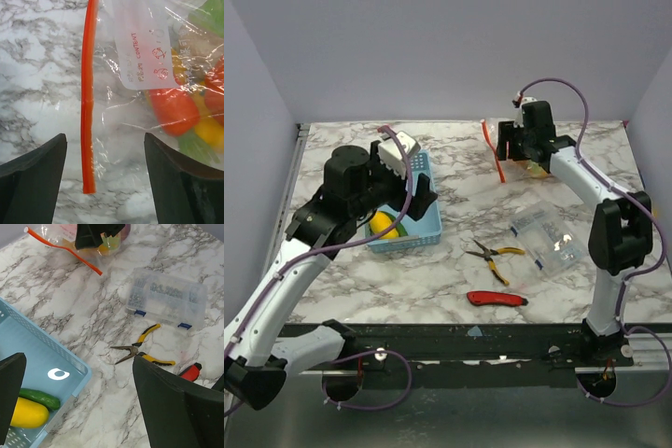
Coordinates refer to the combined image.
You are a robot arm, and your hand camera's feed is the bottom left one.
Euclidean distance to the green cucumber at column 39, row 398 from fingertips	298 millimeters
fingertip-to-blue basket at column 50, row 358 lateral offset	81 millimeters to the left
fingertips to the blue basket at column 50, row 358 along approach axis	177 millimeters
